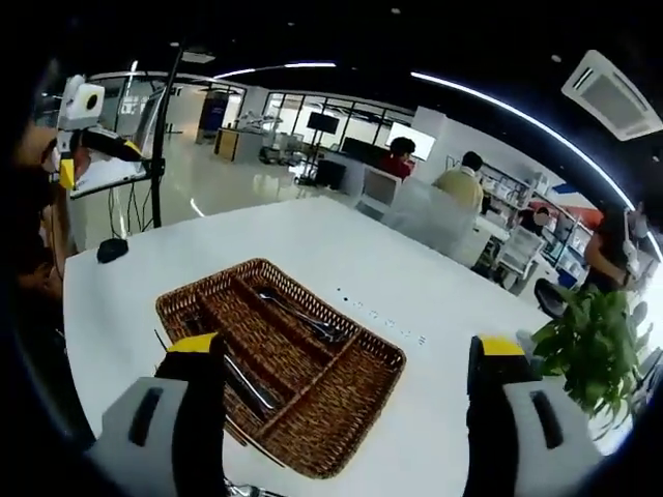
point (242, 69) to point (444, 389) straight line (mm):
6801
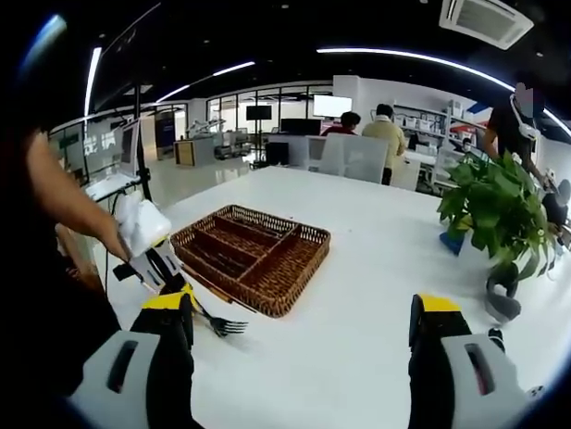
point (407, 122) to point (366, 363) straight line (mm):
5263
